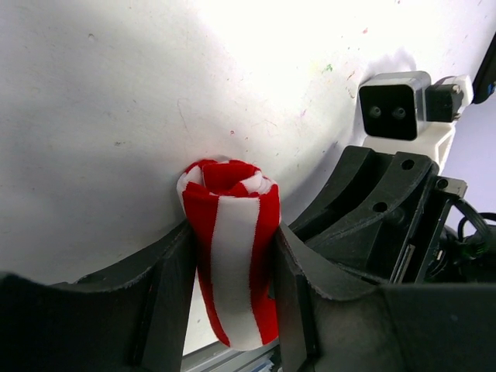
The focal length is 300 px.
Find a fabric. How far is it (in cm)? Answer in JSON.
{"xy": [231, 207], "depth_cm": 11.6}
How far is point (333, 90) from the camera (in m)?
0.196
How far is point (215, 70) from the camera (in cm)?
12.3
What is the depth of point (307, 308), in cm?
6.1
